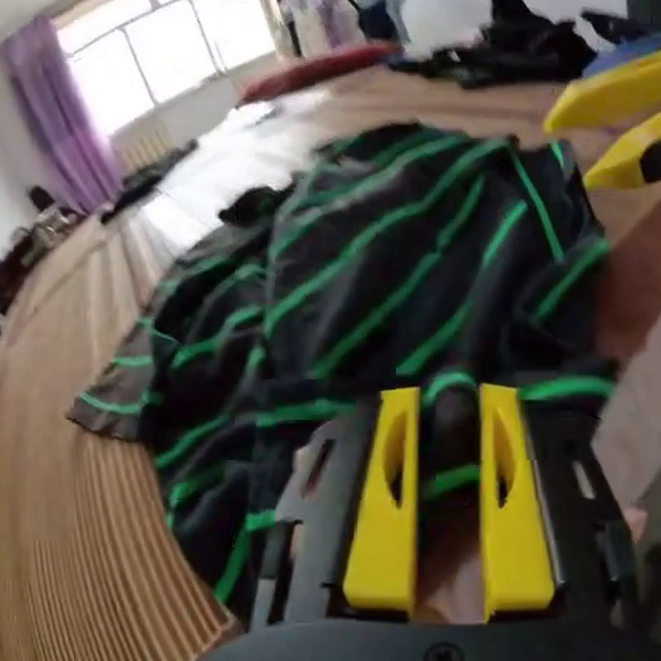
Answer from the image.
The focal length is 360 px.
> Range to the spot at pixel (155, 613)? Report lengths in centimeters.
about 22.9 centimetres
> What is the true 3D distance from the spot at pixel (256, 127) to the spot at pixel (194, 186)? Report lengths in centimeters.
about 56.7 centimetres
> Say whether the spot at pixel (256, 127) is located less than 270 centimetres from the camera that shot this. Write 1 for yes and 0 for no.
1
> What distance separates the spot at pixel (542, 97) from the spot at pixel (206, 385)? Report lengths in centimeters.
about 92.4 centimetres
